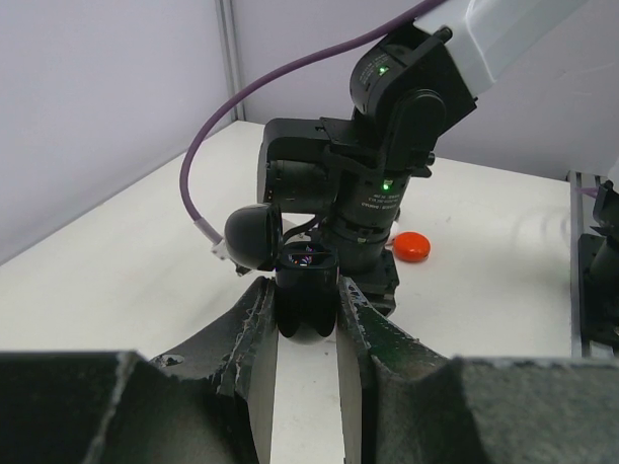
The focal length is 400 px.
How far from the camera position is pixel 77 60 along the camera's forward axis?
601 mm

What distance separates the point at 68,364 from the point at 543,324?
50.9cm

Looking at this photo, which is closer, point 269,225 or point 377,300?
point 269,225

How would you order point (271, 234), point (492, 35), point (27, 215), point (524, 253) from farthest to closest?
1. point (27, 215)
2. point (524, 253)
3. point (492, 35)
4. point (271, 234)

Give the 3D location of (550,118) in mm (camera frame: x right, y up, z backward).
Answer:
(423, 200, -695)

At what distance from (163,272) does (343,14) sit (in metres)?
0.58

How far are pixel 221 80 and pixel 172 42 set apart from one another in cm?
16.3

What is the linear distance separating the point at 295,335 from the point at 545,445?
10.1cm

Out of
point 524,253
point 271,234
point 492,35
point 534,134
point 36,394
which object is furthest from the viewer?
point 534,134

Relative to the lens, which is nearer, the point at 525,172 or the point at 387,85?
the point at 387,85

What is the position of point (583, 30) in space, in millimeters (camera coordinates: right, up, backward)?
(422, 310, -614)

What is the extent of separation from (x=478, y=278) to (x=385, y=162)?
0.30 meters

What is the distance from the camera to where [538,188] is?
674 millimetres

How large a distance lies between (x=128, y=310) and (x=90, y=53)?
418mm

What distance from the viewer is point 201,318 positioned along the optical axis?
0.46m

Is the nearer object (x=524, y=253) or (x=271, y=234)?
(x=271, y=234)

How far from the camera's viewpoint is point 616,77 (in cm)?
62.6

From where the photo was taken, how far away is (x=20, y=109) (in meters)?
0.55

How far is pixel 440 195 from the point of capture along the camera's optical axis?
2.178 feet

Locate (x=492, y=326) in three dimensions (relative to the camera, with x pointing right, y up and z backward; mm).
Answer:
(206, -107, -443)

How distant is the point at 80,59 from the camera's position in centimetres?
60.5

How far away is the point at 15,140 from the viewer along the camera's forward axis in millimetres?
550

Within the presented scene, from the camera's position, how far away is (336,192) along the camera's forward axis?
1.010 ft
